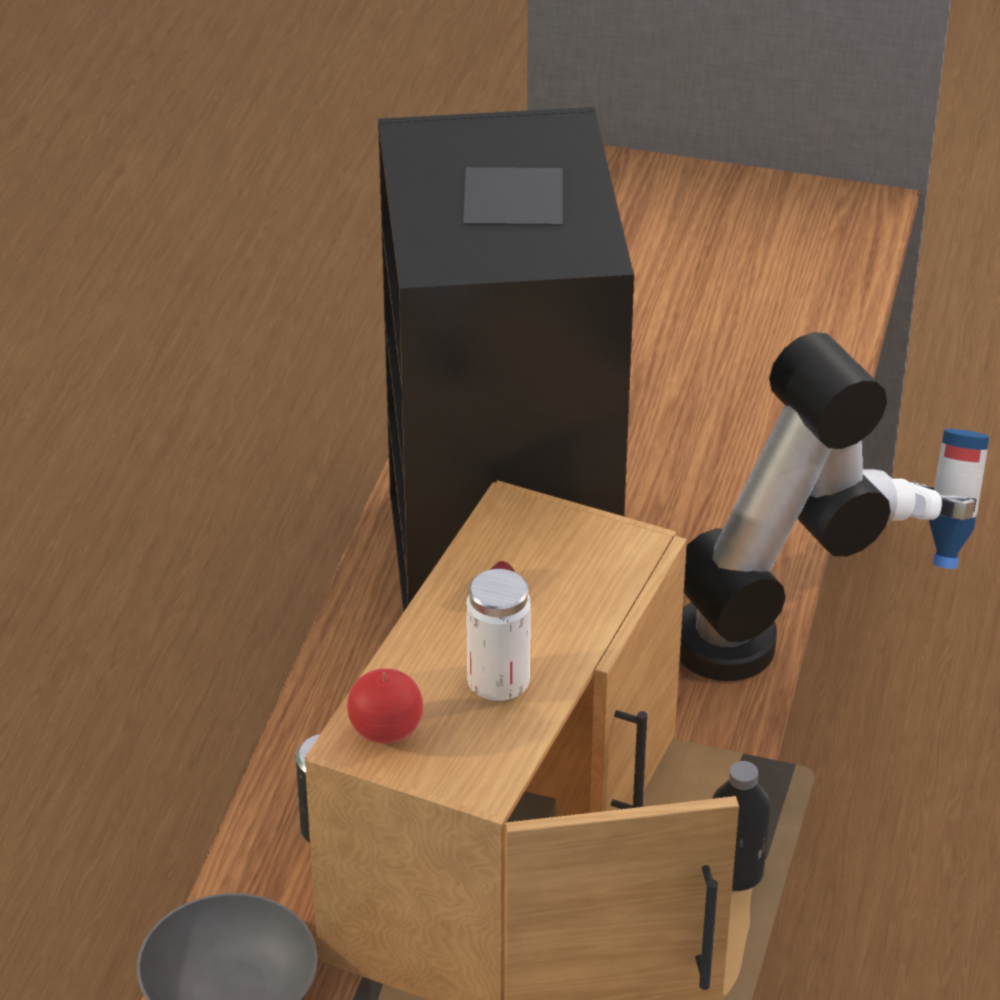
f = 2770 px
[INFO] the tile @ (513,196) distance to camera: 9.9 ft
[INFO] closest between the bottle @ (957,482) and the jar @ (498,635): the jar
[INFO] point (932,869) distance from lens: 12.7 ft
